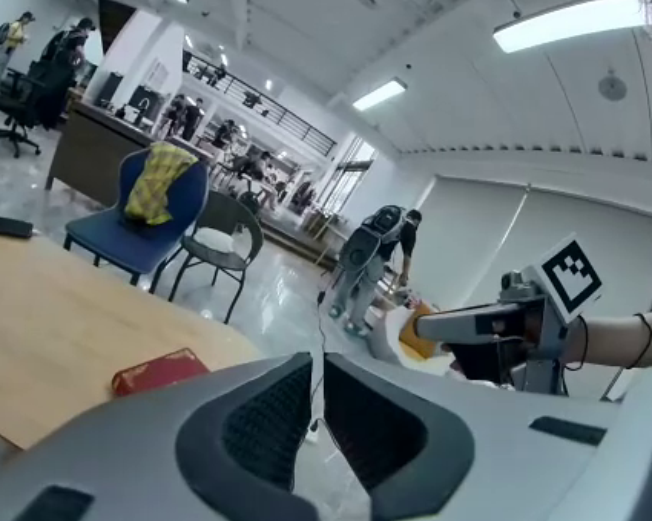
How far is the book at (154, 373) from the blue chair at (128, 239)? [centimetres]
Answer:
About 69 cm apart.
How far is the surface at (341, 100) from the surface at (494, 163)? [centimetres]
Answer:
About 252 cm apart.
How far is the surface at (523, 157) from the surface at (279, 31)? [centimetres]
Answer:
About 355 cm apart.
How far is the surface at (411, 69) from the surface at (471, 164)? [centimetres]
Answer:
About 160 cm apart.
